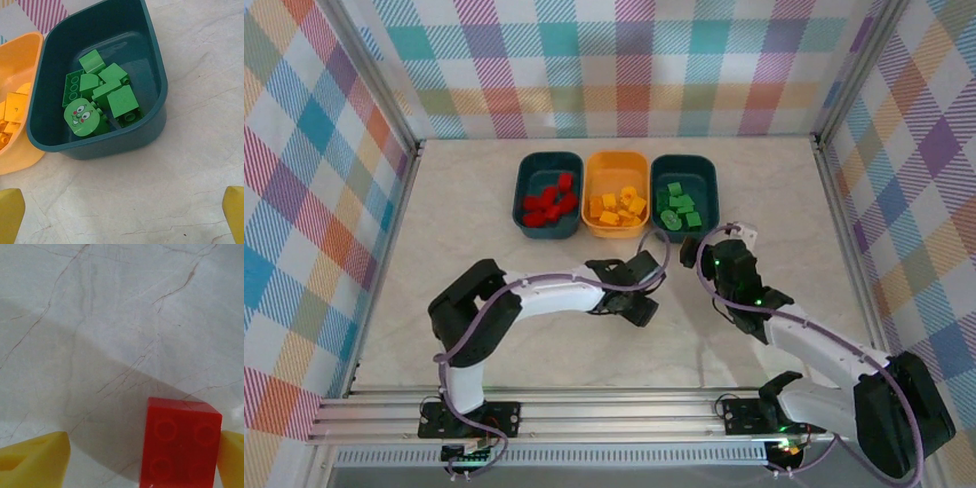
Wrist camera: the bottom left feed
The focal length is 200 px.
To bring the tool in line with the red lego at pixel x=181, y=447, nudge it right.
